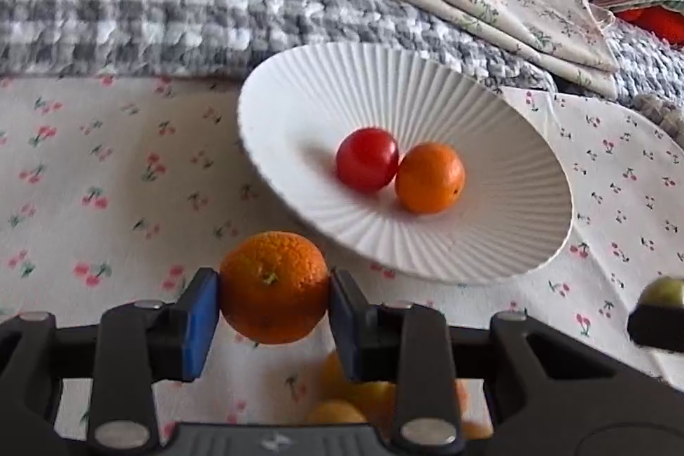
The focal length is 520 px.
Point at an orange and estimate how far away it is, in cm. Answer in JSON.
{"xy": [275, 277], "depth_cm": 14.2}
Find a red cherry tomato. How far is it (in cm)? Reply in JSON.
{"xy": [365, 157], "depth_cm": 29.4}
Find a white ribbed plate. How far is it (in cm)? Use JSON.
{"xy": [302, 100], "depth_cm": 33.5}
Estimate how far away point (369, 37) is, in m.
0.403
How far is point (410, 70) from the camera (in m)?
0.378
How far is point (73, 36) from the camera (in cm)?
33.6
